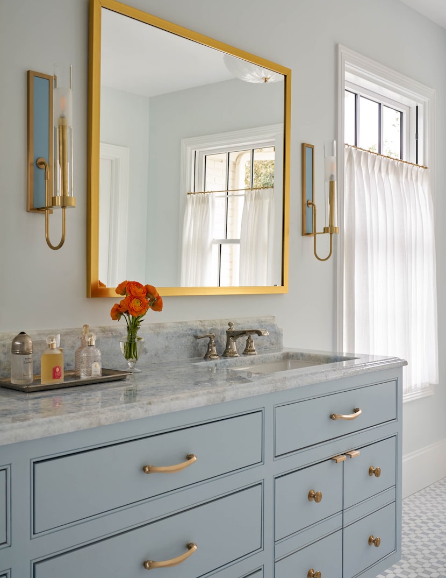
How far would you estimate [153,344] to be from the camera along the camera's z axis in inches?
80.5

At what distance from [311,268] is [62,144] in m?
1.45

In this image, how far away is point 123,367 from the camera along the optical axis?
192cm

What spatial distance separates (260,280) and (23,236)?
1.07 metres

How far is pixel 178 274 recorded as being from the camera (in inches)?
84.6

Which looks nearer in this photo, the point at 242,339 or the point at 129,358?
the point at 129,358

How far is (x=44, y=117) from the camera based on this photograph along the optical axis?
1734mm

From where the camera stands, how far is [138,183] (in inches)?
79.3

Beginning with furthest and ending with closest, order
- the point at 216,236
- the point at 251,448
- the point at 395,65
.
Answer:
the point at 395,65 > the point at 216,236 > the point at 251,448

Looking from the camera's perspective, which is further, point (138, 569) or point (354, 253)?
point (354, 253)

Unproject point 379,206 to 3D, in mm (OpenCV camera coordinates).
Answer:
(852, -446, 3207)

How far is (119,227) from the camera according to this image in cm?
195

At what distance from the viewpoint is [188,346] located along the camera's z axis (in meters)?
2.17

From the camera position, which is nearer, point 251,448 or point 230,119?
point 251,448

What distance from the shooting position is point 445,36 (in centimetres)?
376

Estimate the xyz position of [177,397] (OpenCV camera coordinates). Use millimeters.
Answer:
(-110, 264, 1430)

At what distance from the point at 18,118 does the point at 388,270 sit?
7.21 ft

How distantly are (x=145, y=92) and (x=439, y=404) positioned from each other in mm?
2749

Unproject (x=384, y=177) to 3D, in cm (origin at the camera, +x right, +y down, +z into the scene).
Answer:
(89, -62, 326)

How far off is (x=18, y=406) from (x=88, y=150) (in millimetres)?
910

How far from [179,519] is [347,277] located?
1811mm

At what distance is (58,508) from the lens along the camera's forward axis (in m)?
1.19

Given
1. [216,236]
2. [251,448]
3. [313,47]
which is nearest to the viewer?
[251,448]
